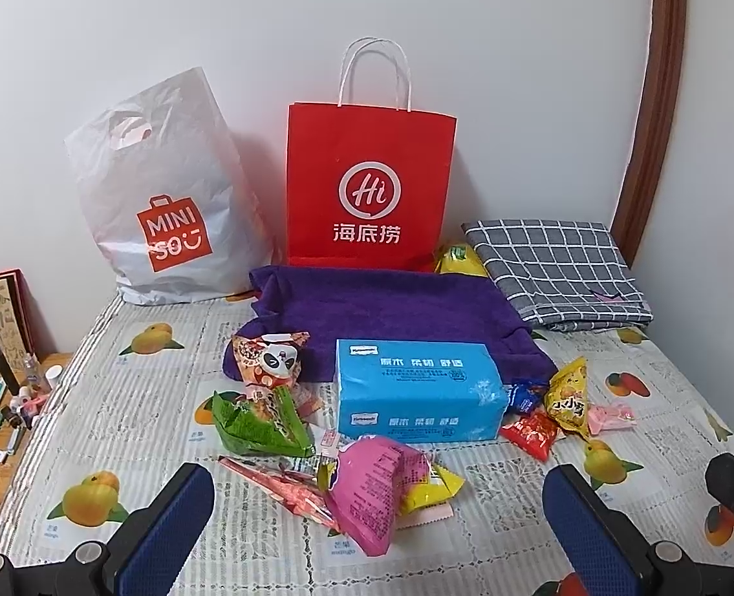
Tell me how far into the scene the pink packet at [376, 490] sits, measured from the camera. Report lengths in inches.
about 9 in
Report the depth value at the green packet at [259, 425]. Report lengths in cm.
about 29 cm
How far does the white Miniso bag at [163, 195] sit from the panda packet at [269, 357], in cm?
about 27 cm
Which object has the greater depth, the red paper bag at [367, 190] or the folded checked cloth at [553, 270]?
the folded checked cloth
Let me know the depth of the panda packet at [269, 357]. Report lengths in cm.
about 35 cm
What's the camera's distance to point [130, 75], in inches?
about 19 in
